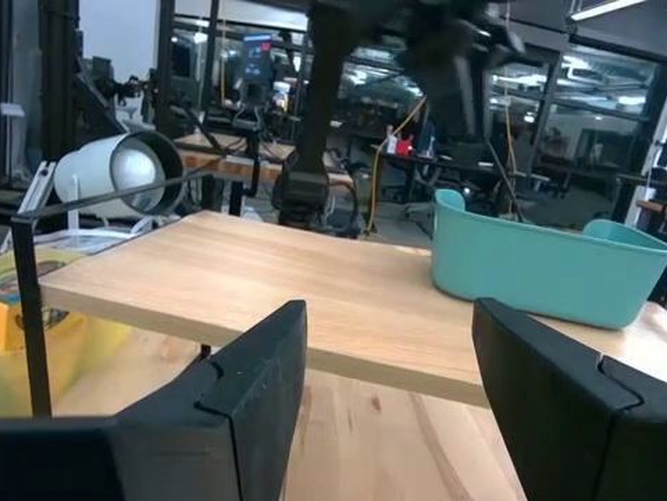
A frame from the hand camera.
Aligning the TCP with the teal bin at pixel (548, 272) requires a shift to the right.
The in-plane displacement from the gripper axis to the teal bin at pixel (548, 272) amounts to 114 millimeters right and 61 millimeters down.
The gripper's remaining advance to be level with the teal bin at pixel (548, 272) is 175 millimeters.
